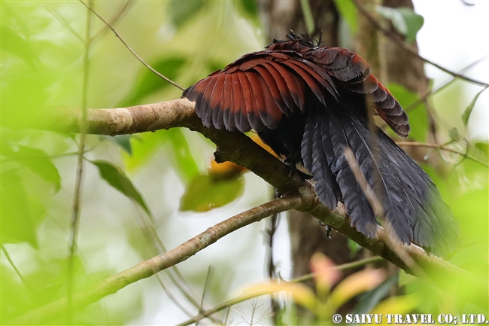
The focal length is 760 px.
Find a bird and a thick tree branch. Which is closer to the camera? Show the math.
Bird: at (325, 128), depth ~ 107.7 cm
Thick tree branch: at (163, 258), depth ~ 84.5 cm
Depths: 84.5 < 107.7
Closer: thick tree branch
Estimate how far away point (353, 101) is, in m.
1.160
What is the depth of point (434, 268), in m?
1.088
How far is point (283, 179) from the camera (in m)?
1.069
